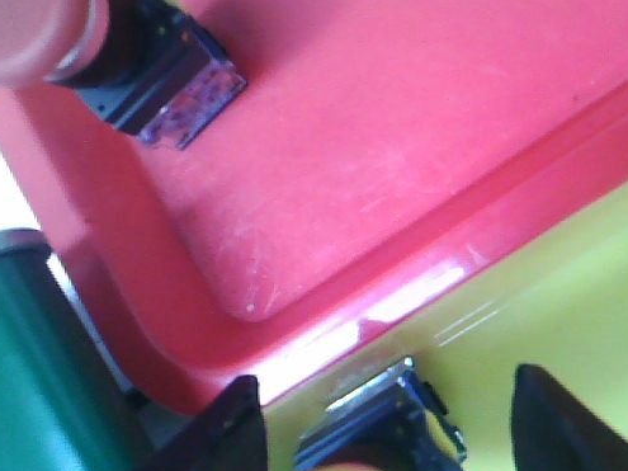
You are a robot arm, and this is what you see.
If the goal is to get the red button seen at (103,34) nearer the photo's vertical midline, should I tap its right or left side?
Left.

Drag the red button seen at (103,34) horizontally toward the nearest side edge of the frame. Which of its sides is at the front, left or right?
Left.

